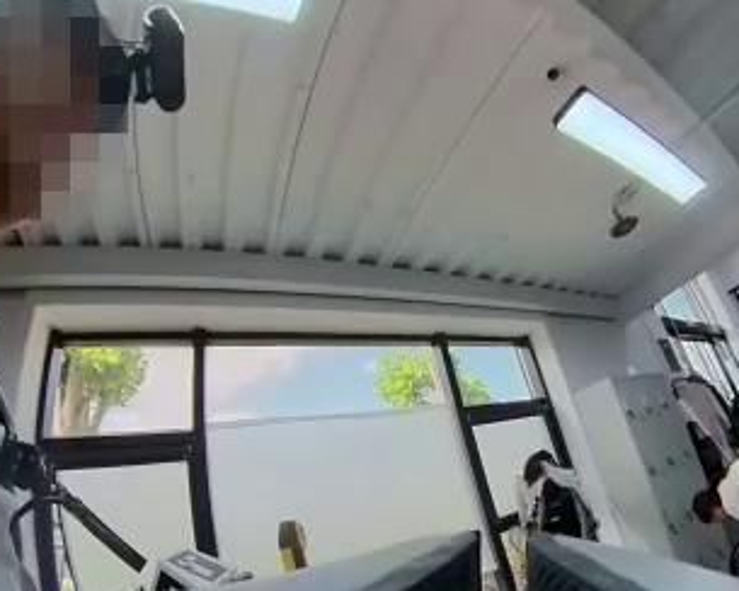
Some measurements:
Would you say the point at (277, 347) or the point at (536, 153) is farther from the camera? point at (277, 347)
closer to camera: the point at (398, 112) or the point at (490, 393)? point at (398, 112)
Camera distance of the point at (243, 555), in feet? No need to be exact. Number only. 6
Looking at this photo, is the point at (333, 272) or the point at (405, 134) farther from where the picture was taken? point at (333, 272)
